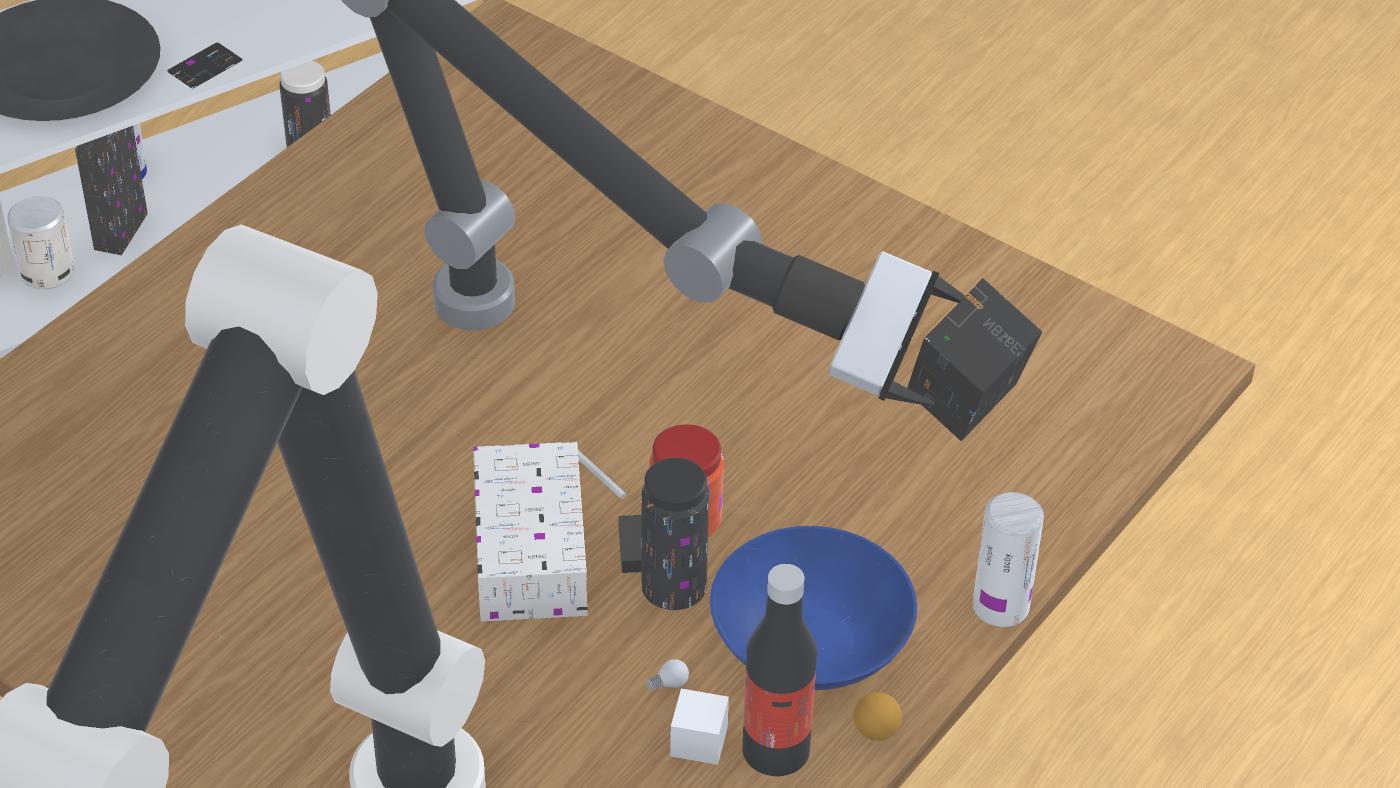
- Where along the depth axis is the bowl at (838, 599), counting from the camera, in feet?
- It's roughly 8.3 feet from the lens.
- Find the distance between the bulb at (669, 675) and the camera. Report lengths in feet.
- Looks like 8.0 feet.
- How distant is point (508, 571) from point (663, 446), in feet?
- 0.6 feet
- Compute the depth of the cube at (699, 726) in camera coordinates. Report lengths in feet.
- It's about 7.8 feet away.
- What's the distance from my viewpoint to the bottle at (780, 680), in feet?
- It's roughly 7.6 feet from the lens.
